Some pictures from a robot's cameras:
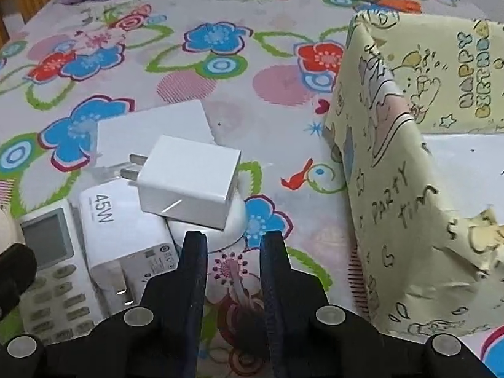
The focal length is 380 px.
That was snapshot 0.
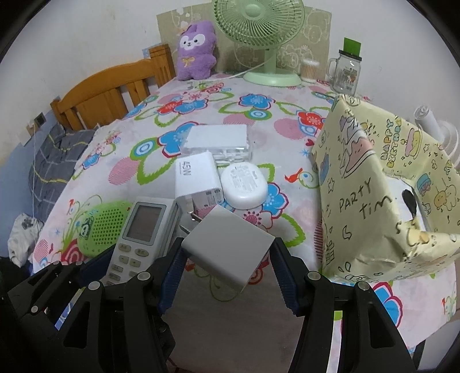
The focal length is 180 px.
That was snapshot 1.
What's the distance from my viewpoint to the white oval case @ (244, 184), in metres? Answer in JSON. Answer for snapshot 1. {"result_m": 0.172}
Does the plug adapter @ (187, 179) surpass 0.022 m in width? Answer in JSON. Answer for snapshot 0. {"result": true}
